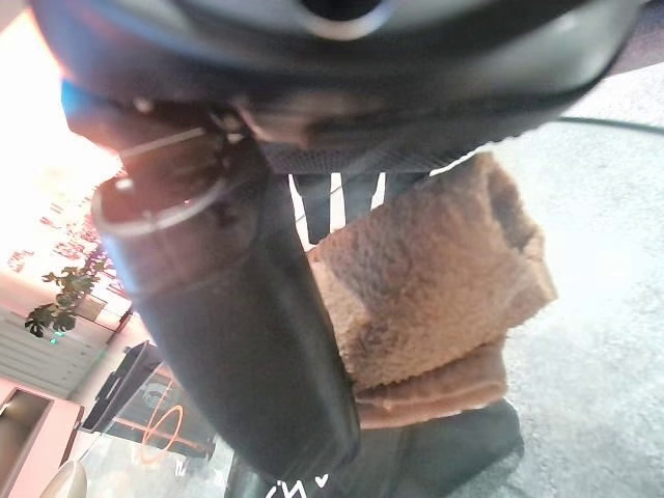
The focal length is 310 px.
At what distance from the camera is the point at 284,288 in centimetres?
6.3

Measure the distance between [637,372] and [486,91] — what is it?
418mm

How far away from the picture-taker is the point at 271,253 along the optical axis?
5.9 cm

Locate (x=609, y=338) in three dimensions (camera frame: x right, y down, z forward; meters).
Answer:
(0.315, 0.089, 0.349)

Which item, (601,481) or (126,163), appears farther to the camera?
(601,481)

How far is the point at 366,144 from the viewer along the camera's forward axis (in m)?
0.059

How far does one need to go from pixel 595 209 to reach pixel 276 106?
22.38 inches

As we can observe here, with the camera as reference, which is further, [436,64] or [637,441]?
[637,441]

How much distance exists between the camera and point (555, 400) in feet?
1.171

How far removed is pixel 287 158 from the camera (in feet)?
0.202

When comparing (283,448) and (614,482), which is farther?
(614,482)

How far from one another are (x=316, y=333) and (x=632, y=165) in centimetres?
59.8

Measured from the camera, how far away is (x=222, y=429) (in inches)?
2.88

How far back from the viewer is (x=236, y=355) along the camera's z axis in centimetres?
6.4

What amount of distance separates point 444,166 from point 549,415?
413mm

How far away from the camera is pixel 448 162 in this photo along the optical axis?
0.068m

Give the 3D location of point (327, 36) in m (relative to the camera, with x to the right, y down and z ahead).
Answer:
(0.000, -0.030, 0.041)
